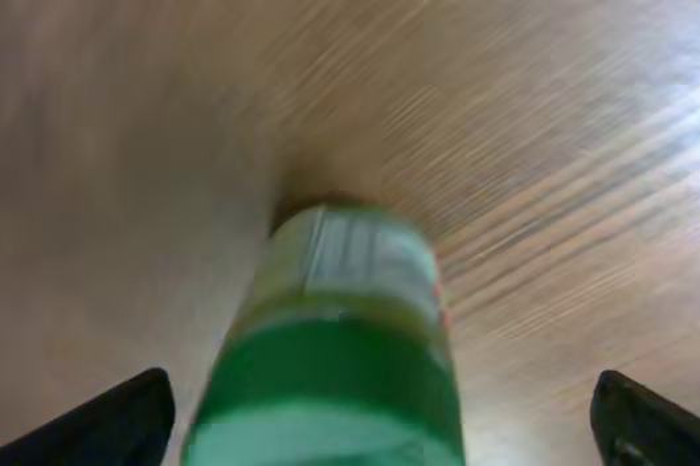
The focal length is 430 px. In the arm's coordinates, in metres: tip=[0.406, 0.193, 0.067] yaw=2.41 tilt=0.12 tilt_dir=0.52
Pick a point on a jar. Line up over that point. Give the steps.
Jar: at (343, 358)
Going straight down, the gripper lands at: (376, 394)
Gap right in the image ~ -0.007 m
Gap up in the image ~ 0.008 m
Image right, in the arm's axes = (cos(yaw), sin(yaw)) = (cos(2.41), sin(2.41)) = (-0.744, 0.668)
Image up, in the arm's axes = (-sin(yaw), cos(yaw)) = (-0.668, -0.744)
Move = gap right * image right + gap up * image up = -0.007 * (-0.744, 0.668) + 0.008 * (-0.668, -0.744) = (0.000, -0.011) m
Goal = tip + move = (0.406, 0.193) + (0.000, -0.011) = (0.406, 0.182) m
Distance to move = sqrt(0.000**2 + (-0.011)**2) = 0.011 m
Lined up before moving (within 0.02 m)? 0.011 < 0.02, so yes
